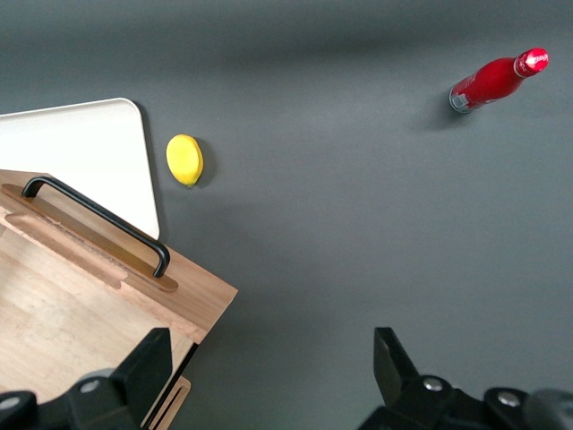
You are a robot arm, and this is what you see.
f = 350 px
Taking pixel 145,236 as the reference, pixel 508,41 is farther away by 20.8 cm.
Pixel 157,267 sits 37.3 cm from the camera.
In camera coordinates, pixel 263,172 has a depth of 60.6 cm.
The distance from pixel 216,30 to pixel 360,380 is 67.6 cm.
